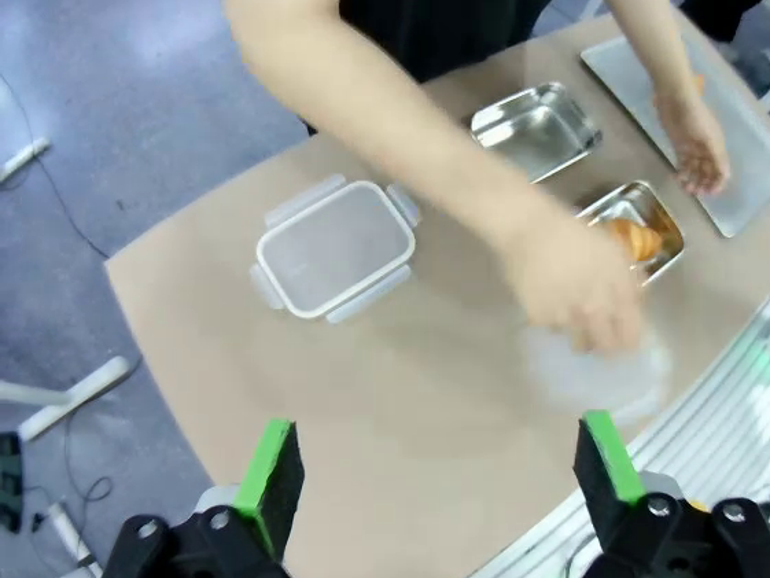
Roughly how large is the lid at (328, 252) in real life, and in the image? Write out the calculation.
Physical span ≈ 18.6 cm
Edges: (274, 285), (397, 211)
Span in the image = √((397 − 274)² + (285 − 211)²) = 144 px
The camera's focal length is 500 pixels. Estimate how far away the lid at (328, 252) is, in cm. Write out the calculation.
Depth = focal length × physical span ÷ span in the image = 500 × 18.6 ÷ 144 = 64.6 cm
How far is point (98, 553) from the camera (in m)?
1.164
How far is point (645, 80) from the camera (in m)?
0.804
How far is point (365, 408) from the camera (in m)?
0.580
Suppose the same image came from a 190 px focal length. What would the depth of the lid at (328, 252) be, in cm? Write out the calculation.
Depth = focal length × physical span ÷ span in the image = 190 × 18.6 ÷ 144 = 24.5 cm
